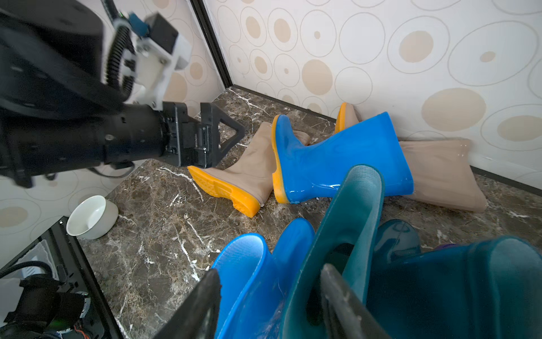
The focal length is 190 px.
If the robot finishes with the bright blue rain boot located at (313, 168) and moves on to the orange sole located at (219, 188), is its sideways motion in the image to the left or right?
=> left
For someone standing behind the camera and facing the same way, is the bright blue rain boot to their right or left of the orange sole?
=> right
